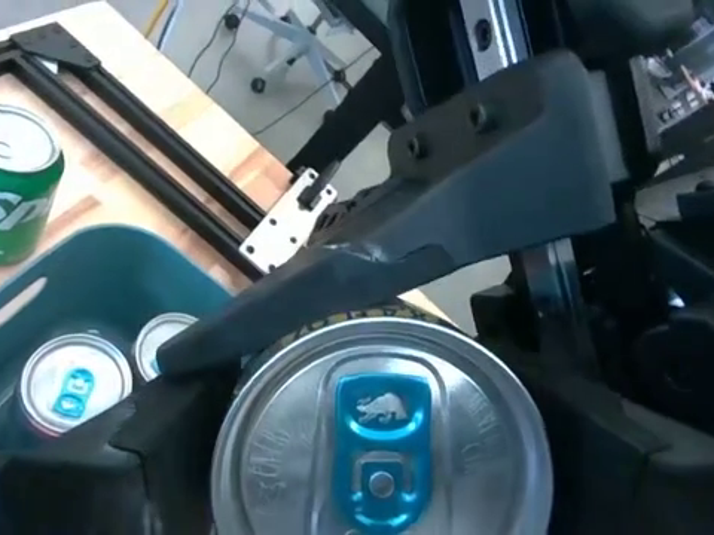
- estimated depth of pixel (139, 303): 14.1 in
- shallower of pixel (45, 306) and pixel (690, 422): Pixel (690, 422)
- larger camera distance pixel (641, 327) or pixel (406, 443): Pixel (641, 327)
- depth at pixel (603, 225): 3.2 in
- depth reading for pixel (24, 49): 17.2 in
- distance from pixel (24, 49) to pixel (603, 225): 21.5 in
